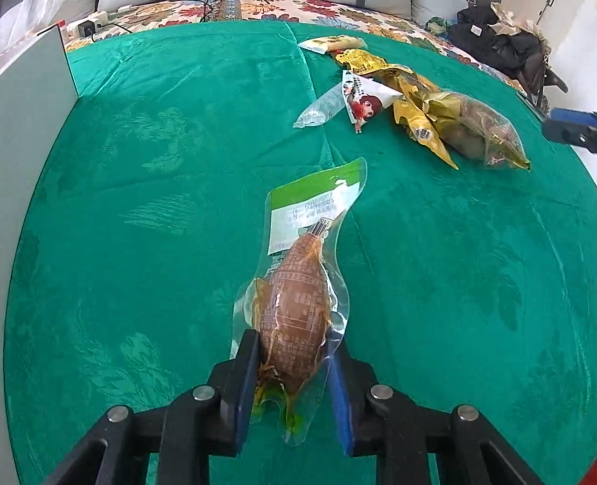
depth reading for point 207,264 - 6.0 inches
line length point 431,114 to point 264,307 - 8.9 inches
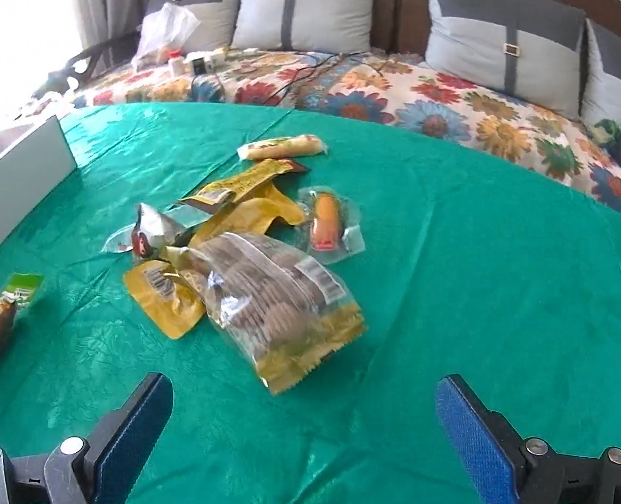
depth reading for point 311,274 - 7.2 inches
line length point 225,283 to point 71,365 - 6.0 inches
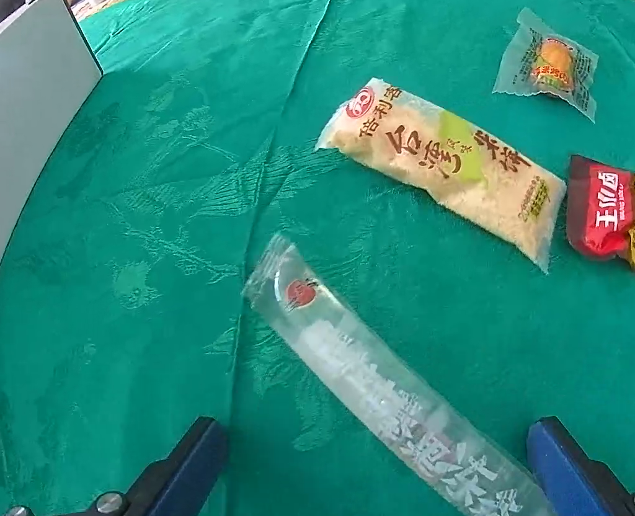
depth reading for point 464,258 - 5.1 inches
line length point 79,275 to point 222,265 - 3.1 inches
